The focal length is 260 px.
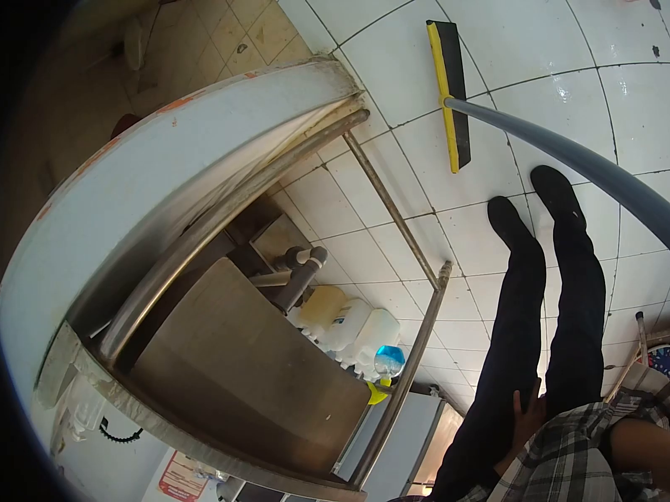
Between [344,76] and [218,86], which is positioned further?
[344,76]

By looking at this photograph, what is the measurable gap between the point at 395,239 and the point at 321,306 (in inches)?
25.60

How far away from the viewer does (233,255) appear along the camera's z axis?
142.1 centimetres

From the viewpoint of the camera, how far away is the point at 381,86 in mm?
574

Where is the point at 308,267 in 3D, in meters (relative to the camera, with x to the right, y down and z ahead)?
(-0.084, 0.052, 0.816)

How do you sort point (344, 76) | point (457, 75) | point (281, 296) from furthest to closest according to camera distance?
point (281, 296)
point (344, 76)
point (457, 75)

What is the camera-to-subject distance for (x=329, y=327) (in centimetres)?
133.2

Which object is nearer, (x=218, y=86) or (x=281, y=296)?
(x=218, y=86)

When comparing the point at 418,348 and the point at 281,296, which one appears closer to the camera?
the point at 418,348

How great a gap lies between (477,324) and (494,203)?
0.84 m

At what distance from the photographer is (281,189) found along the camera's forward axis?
1110 mm

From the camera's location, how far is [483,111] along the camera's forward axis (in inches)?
10.05

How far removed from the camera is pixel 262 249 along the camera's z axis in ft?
3.73

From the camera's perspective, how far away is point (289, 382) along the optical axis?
0.46 metres

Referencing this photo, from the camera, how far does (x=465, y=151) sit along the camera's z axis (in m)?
0.56

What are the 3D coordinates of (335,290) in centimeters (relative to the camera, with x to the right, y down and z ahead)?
(-0.2, 22.4, 145.6)

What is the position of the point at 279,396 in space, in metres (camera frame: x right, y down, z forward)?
(-0.122, 0.282, 0.439)

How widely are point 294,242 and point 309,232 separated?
4.57 inches

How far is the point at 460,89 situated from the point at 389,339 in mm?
1193

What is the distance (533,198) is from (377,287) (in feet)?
2.77

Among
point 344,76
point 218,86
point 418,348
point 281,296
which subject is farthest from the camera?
point 281,296

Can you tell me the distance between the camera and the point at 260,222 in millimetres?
1276

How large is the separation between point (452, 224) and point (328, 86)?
55.2 centimetres
